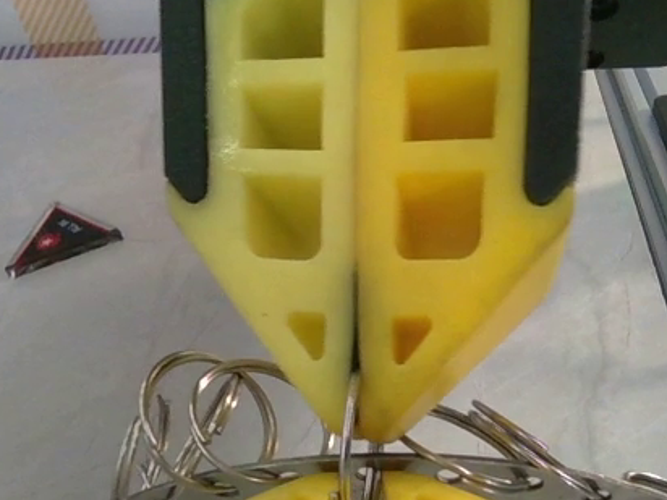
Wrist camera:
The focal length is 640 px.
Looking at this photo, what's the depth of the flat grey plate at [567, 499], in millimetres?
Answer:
108 mm
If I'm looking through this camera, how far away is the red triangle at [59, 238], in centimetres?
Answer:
40.6 cm
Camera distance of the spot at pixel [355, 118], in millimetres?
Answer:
76 mm
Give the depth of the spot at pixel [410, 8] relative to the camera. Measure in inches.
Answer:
3.0 in
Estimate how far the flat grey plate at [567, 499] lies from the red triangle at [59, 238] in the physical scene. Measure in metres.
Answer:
0.370 m
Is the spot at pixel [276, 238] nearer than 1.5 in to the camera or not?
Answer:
no
